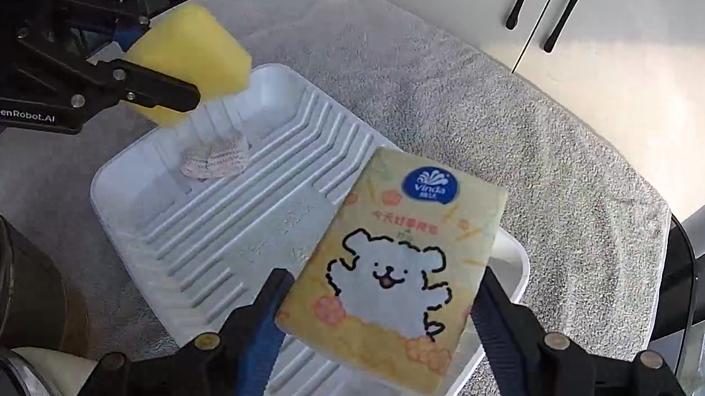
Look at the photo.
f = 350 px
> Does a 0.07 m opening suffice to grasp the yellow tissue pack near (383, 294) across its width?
yes
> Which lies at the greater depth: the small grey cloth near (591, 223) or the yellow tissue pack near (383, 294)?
the small grey cloth
